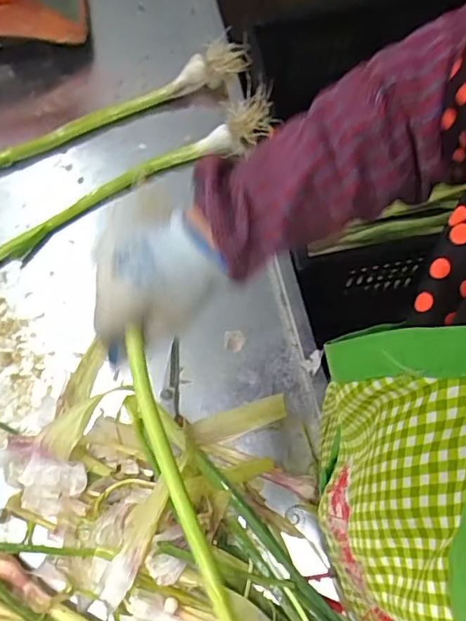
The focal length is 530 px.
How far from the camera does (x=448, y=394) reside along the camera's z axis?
0.767ft

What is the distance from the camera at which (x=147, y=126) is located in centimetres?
79.0

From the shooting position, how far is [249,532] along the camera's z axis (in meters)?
0.533

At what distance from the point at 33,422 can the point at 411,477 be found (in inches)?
19.71

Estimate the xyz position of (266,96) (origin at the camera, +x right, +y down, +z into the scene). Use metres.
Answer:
(0.038, -0.248, 0.719)

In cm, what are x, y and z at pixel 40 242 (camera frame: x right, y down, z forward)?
(-25.1, -7.8, 71.4)

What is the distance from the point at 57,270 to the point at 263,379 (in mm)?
301

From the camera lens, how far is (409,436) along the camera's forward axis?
24.4 cm

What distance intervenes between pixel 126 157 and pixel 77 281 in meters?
0.203

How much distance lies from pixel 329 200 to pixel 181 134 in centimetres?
45.0

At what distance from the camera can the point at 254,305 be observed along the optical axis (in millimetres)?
653

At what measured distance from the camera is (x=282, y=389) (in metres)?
0.623

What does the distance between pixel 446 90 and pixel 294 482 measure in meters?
0.375

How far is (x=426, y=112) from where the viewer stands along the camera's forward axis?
0.393 meters

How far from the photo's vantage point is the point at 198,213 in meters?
0.429

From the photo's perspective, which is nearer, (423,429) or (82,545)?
(423,429)

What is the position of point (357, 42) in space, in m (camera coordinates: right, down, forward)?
(0.191, -0.396, 0.935)

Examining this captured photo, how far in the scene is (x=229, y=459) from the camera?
0.578 metres

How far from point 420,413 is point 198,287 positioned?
23.0cm
